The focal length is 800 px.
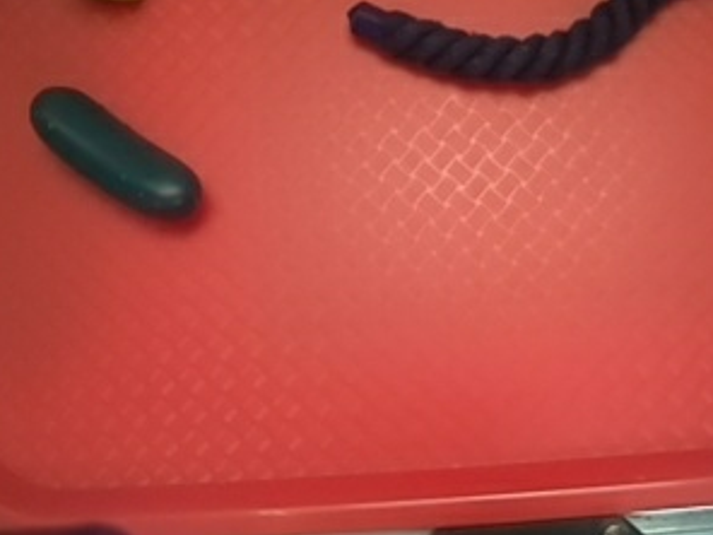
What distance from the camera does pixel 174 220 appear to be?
29.8cm

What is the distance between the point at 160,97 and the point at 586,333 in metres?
0.178

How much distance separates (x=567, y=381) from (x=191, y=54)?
183 millimetres

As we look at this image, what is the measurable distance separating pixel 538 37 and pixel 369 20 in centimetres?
6.1

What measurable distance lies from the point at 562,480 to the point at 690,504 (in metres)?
0.045

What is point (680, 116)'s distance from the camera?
11.01 inches

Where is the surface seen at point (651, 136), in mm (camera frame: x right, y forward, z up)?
(106, 280, 49)

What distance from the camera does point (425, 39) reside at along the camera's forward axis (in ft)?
0.944

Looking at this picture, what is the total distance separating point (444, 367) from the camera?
28.0 cm

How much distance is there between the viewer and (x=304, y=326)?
28.8 centimetres

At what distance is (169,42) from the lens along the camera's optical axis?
30.7 centimetres

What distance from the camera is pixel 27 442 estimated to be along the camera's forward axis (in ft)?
0.970

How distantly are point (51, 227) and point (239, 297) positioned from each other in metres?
0.075

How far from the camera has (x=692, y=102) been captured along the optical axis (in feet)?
0.918

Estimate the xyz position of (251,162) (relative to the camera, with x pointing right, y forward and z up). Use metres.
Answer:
(-0.038, 0.298, 0.038)

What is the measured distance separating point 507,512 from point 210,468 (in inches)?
4.14

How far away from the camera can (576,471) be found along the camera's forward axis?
265 mm

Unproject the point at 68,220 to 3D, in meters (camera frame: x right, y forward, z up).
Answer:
(-0.105, 0.304, 0.017)
